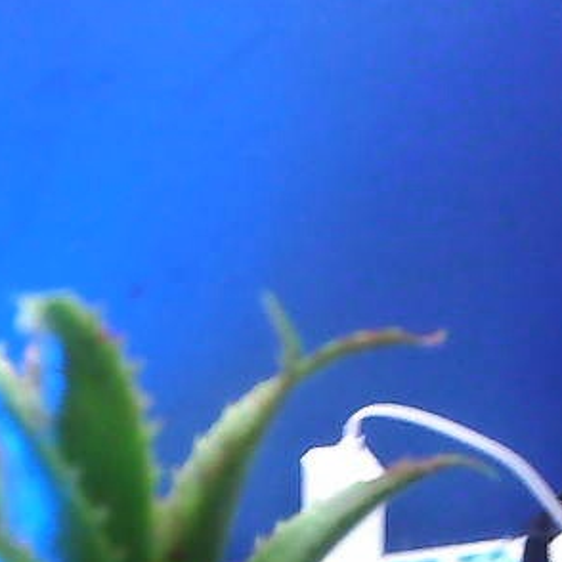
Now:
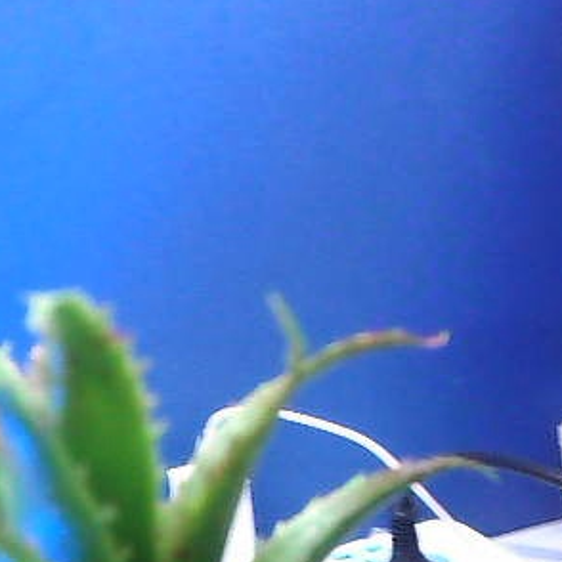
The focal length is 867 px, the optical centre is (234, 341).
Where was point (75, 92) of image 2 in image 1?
[258, 77]
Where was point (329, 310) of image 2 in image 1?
[484, 313]
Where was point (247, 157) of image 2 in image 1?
[421, 153]
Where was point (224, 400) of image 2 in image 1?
[367, 392]
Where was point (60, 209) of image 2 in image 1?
[230, 192]
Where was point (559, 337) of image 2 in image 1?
out of view
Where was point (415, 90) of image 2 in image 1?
out of view
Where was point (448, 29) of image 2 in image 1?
out of view
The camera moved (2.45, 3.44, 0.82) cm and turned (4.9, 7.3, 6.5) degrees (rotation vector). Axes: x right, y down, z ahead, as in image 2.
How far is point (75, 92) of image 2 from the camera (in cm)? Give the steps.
In image 1: (258, 77)
Lens distortion: small
Corrected for the turn = (258, 77) rotated by (-4.9, -7.3, -6.5) degrees = (123, 160)
Shift in y = 160 − 92 = 68 px
Pixels from centre = 160 − 341 = -181 px
Depth = (focal length × move down − pixels from centre × move ahead) / shift = (867 × 3.44 − (-181) × 0.82) / 68 = (2982.48 − (-148.42)) / 68 = 3130.9 / 68 = 46.0 cm
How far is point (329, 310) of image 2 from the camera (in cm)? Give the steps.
In image 1: (484, 313)
Lens distortion: small
Corrected for the turn = (484, 313) rotated by (-4.9, -7.3, -6.5) degrees = (368, 366)
Shift in y = 366 − 310 = 56 px
Pixels from centre = 366 − 341 = 25 px
Depth = (focal length × move down − pixels from centre × move ahead) / shift = (867 × 3.44 − 25 × 0.82) / 56 = (2982.48 − 20.5) / 56 = 2961.98 / 56 = 52.9 cm
